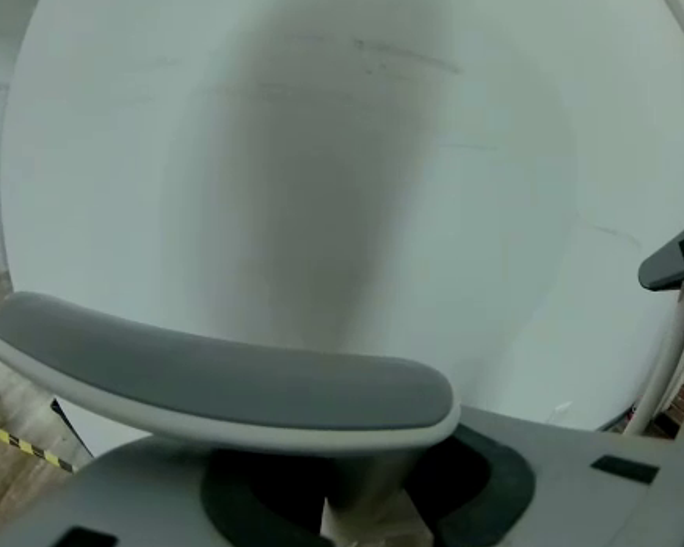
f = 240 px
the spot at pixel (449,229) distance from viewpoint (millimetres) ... 285
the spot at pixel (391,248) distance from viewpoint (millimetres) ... 286
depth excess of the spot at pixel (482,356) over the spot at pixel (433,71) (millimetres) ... 131
